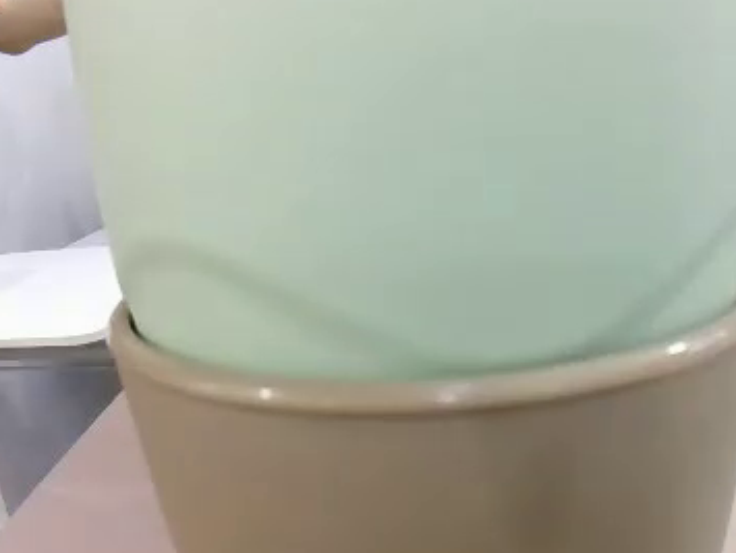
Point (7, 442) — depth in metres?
Looks like 2.012 metres.
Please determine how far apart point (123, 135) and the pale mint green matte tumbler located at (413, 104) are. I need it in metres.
That's roughly 0.026 metres.
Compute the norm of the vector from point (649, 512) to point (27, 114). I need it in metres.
Best guess: 2.403 metres.
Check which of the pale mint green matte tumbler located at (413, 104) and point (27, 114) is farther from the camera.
Point (27, 114) is the more distant one.
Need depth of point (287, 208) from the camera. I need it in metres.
It's 0.058 metres away.
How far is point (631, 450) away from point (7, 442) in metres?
The distance is about 2.282 metres.
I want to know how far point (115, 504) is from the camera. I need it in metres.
Maybe 0.565 metres.
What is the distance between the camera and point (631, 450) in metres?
Somewhere near 0.061 metres.
